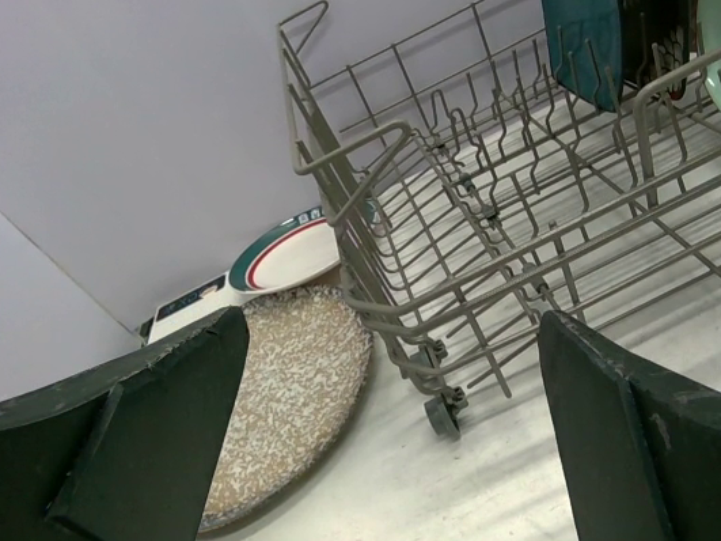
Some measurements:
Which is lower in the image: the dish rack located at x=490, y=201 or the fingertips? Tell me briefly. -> In the image, the fingertips appear lower than the dish rack located at x=490, y=201.
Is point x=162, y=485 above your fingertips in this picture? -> No.
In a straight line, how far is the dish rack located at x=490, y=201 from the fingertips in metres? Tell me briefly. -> 0.448 meters, roughly.
